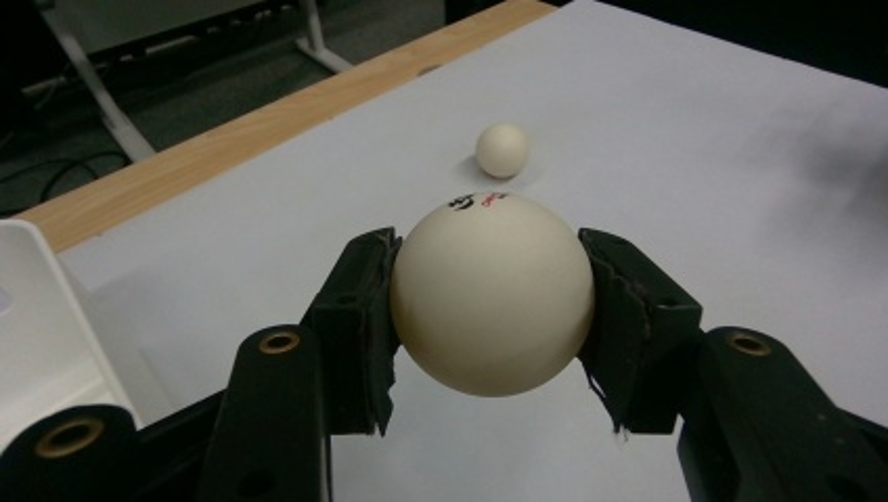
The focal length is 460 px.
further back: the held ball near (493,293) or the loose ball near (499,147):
the loose ball
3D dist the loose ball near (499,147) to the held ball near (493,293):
11 inches
